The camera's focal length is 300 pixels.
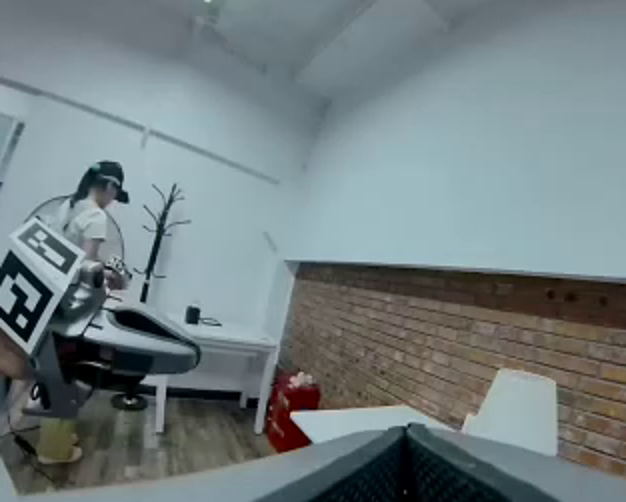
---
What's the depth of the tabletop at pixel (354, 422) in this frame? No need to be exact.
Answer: 1.0 meters
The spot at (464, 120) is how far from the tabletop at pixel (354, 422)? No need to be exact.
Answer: 1.4 meters
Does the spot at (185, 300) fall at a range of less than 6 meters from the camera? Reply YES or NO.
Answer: YES
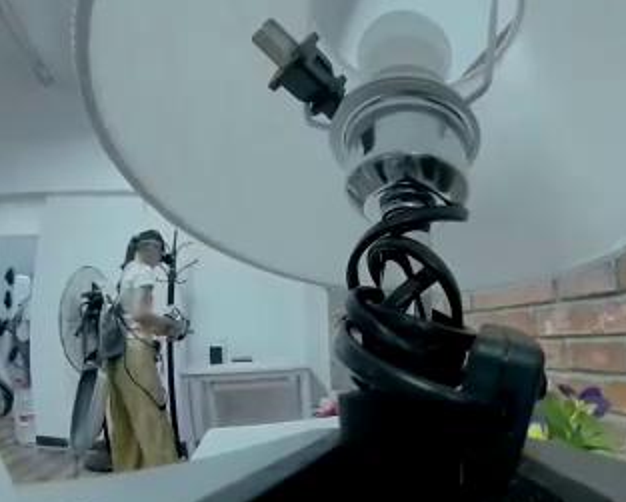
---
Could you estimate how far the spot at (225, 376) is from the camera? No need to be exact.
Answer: 1.8 meters
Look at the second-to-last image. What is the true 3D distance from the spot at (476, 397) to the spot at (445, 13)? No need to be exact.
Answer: 2.3 meters
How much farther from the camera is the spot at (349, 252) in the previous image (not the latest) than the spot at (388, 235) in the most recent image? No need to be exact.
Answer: 1.8 meters
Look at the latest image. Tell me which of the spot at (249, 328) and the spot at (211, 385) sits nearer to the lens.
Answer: the spot at (211, 385)
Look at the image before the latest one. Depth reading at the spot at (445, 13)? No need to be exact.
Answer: 1.6 meters
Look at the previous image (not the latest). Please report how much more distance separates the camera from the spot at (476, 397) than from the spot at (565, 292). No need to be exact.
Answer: 0.2 meters
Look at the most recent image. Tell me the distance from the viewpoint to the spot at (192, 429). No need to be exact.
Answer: 1.8 meters
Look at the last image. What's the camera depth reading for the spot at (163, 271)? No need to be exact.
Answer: 2.4 meters
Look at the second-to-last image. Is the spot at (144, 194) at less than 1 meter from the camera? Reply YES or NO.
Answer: NO
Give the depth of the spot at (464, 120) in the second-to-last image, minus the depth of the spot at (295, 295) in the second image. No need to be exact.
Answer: -1.2 meters
